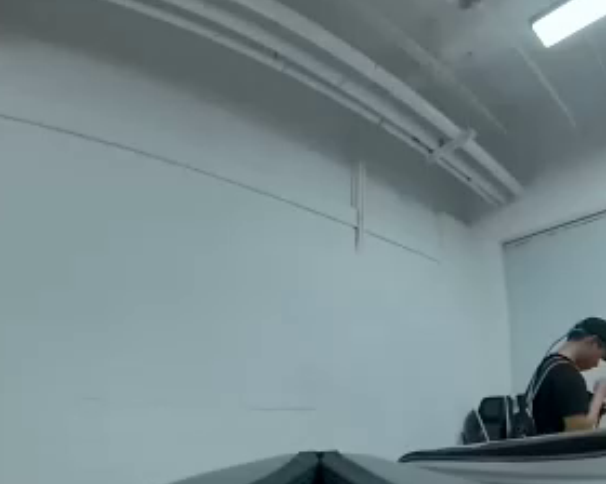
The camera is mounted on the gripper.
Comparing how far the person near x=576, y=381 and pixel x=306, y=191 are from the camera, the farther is pixel x=306, y=191.
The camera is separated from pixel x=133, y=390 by 1.08 meters.
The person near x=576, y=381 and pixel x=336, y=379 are 1.10 meters apart.
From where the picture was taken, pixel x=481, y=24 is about 2.02 meters away.
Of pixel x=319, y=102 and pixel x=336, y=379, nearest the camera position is pixel x=336, y=379.
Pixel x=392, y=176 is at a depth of 2.35 meters.
